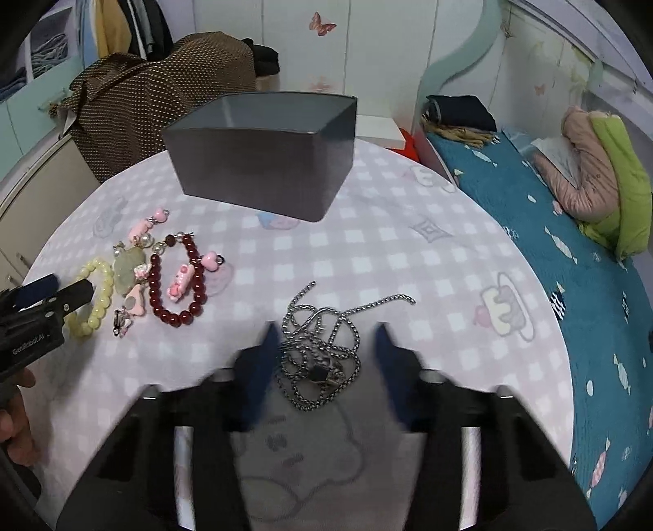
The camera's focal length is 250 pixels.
Depth check: is the point at (334, 90) in front of the point at (392, 458) from the camera's point of view? Answer yes or no.
=> No.
In this picture, how far from the camera is the point at (396, 221)?
=> 18.2 cm.
Say how much deeper the point at (520, 189) sits than the point at (205, 222).
=> 54.3 cm.
How far would I have to move to get from the point at (518, 273) to the point at (334, 90) in a straight line?
=> 125.0 cm.
Depth estimate for the point at (281, 97), please.
=> 18.1 cm.
What distance separates the point at (518, 273) from the camera?
=> 15.2 cm.
